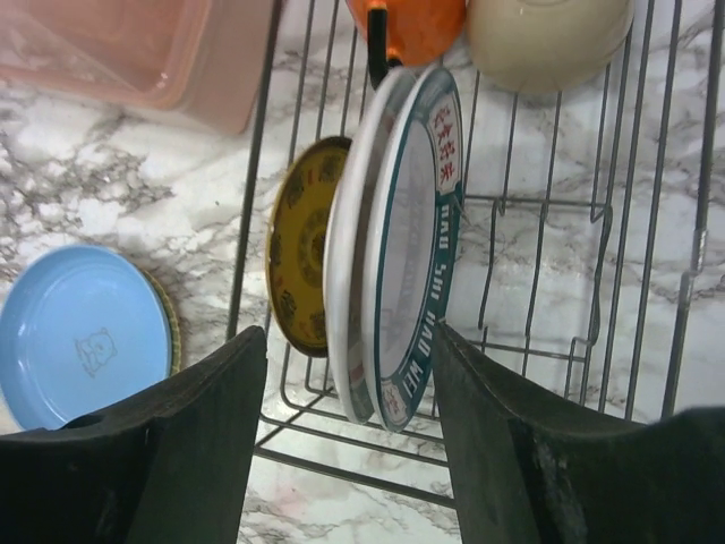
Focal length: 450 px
Q1. How far does the spot at x=666, y=17 lie from the point of view of this shot?
A1. 325 mm

Q2. How far off is the spot at x=153, y=75 from whoever took this picture?
A2. 300 mm

Q3. Camera-to-spot at x=167, y=212 range?
A3. 444 mm

